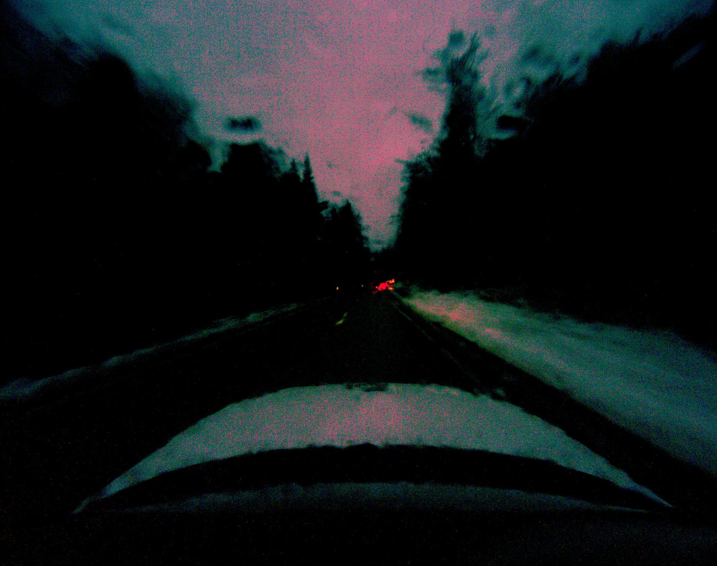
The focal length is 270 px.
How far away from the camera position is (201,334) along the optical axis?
9.15 m

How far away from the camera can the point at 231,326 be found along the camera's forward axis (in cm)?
978

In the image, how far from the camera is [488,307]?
36.4 ft

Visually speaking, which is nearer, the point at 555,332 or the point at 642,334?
the point at 642,334

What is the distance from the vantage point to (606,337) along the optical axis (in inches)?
216

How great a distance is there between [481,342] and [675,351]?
2968mm

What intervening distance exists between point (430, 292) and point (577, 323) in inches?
679

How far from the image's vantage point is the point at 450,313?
11.6m

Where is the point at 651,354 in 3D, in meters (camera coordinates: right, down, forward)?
(4.71, 1.18, 4.39)

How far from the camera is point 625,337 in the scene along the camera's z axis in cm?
526

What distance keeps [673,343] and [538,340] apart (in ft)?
6.65

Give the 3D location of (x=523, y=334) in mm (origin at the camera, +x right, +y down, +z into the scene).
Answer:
(4121, 1343, 6896)

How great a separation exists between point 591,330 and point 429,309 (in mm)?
8229

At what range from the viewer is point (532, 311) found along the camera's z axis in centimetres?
874

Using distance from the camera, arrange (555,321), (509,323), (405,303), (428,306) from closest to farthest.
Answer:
(555,321) < (509,323) < (428,306) < (405,303)

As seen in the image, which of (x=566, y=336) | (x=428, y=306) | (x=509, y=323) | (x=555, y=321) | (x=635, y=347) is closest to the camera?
(x=635, y=347)

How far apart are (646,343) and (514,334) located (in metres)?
2.45

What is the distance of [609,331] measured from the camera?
570 cm

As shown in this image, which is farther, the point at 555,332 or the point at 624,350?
the point at 555,332

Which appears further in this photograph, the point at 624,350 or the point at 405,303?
the point at 405,303

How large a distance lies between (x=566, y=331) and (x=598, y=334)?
64 cm

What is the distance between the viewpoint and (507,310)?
9.83m

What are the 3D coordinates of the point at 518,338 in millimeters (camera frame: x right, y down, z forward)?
(3664, 1346, 6358)
